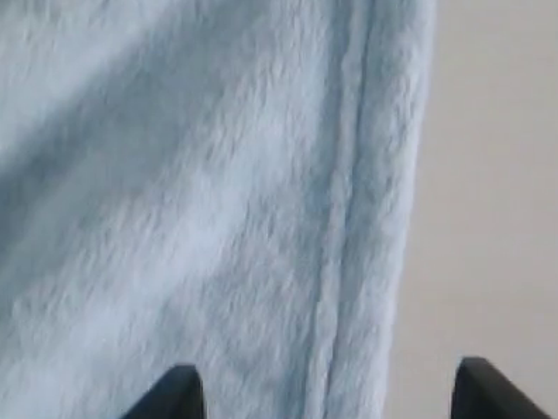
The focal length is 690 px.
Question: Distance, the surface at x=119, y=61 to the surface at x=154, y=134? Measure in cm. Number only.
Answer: 2.0

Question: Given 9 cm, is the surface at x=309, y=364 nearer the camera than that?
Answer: No.

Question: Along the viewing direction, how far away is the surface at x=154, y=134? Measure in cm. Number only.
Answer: 18.5

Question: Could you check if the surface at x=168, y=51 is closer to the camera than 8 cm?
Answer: No.

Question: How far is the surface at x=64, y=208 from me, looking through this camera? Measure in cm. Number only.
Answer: 18.5

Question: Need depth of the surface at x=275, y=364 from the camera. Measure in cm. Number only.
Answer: 19.5

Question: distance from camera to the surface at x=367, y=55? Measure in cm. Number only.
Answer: 18.6

